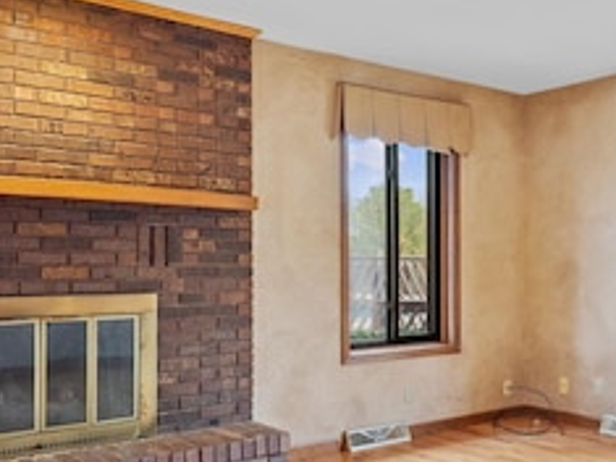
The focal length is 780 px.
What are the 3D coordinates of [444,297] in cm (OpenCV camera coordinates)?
(98, 47, 547)

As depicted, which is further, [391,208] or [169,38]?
[391,208]

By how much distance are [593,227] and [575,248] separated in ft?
0.71

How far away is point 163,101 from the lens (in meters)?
4.40

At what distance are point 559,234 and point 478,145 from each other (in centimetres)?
88

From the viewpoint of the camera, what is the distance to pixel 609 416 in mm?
4991

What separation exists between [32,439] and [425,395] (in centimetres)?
241

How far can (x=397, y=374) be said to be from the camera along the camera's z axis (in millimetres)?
5147

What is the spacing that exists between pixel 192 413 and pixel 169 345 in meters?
0.39

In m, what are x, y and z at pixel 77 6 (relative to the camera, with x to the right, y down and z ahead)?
(-1.06, -1.08, 4.20)

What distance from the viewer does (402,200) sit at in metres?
5.38

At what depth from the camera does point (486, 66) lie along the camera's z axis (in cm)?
506

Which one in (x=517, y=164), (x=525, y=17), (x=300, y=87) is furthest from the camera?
(x=517, y=164)

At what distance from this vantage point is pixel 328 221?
16.1 feet

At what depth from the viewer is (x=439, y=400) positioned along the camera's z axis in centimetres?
531

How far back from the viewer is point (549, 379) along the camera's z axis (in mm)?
5507

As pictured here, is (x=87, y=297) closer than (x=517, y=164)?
Yes

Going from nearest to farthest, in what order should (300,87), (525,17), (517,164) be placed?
(525,17)
(300,87)
(517,164)

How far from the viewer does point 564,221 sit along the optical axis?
17.8ft

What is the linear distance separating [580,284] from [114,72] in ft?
10.7

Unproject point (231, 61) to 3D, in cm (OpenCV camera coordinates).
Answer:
(-38, -94, 462)

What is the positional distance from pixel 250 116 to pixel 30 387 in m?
1.81

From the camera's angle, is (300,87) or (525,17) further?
(300,87)
